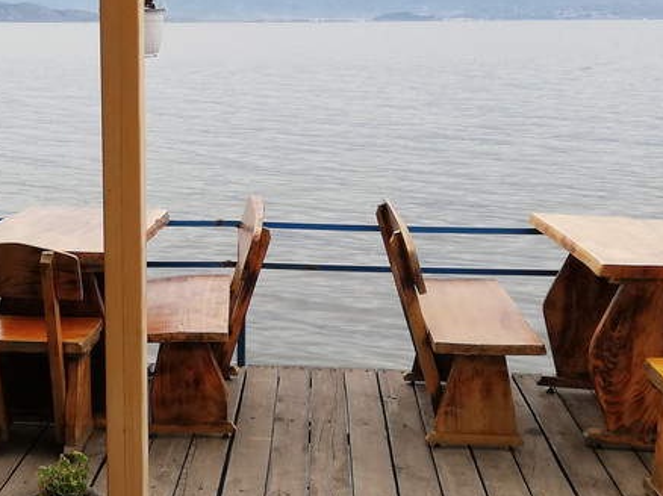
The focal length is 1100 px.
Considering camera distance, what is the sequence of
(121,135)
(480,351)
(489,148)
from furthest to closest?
(489,148) > (480,351) > (121,135)

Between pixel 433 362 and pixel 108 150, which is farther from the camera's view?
pixel 433 362

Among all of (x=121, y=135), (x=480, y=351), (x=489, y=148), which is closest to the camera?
(x=121, y=135)

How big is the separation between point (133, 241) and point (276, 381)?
92.2 inches

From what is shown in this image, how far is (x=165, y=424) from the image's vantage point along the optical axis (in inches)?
173

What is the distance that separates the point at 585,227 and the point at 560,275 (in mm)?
318

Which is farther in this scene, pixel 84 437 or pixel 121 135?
pixel 84 437

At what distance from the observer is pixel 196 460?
4.14m

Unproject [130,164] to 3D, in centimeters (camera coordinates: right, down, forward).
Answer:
(-54, -23, 292)

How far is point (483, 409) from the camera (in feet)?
14.5

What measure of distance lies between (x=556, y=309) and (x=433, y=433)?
1.20m

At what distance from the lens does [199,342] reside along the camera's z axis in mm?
4300

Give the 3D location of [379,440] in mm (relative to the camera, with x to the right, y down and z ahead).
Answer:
(184, 778, 4461)

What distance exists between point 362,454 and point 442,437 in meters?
0.33

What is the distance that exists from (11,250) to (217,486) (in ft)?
3.72

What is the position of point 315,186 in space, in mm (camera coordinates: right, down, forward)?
(-364, -1247, 22766)

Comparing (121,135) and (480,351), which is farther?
(480,351)

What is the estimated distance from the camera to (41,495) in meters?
3.01

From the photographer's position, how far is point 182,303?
4728mm

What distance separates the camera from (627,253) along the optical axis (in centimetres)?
452

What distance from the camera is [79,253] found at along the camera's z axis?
4182mm

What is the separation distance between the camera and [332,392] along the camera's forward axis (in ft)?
16.6

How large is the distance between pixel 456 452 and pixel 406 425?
13.2 inches
